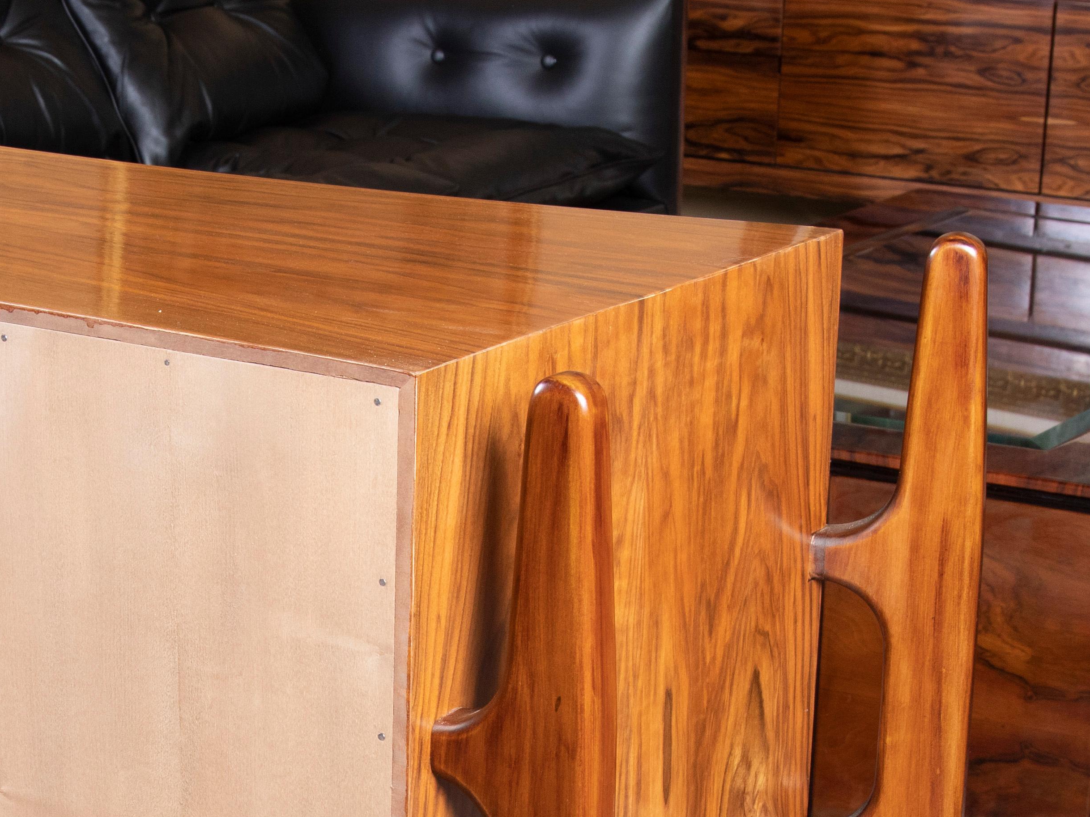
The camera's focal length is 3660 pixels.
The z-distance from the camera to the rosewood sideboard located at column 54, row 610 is 2.12 m.
